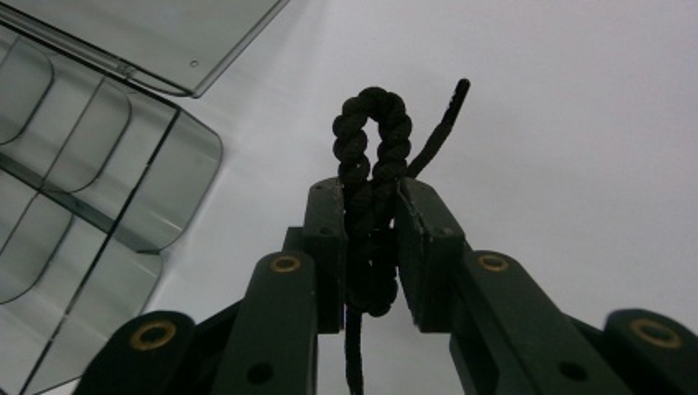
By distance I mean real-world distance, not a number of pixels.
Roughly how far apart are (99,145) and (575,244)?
23.3cm

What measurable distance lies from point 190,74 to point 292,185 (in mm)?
83

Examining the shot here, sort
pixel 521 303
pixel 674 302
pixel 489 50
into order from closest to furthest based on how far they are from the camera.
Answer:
pixel 521 303
pixel 674 302
pixel 489 50

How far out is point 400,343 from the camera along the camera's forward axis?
0.151 meters

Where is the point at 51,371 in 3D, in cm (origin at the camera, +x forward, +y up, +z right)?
(17.5, -8.6, -14.6)

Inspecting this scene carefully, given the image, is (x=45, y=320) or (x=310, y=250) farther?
(x=45, y=320)

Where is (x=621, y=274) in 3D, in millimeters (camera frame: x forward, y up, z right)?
(140, -30, 108)

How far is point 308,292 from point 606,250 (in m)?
0.137

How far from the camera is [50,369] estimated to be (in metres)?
0.175

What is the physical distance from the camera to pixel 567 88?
0.156m

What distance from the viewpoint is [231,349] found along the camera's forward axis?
0.164 feet

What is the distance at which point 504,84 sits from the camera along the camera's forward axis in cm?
16.2

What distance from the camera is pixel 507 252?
0.149 meters

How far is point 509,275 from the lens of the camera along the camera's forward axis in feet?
0.217

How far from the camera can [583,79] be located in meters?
0.156

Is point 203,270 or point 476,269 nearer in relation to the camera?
point 476,269

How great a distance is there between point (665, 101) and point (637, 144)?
22mm

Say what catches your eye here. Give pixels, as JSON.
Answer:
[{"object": "black twisted cord", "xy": [371, 139]}]
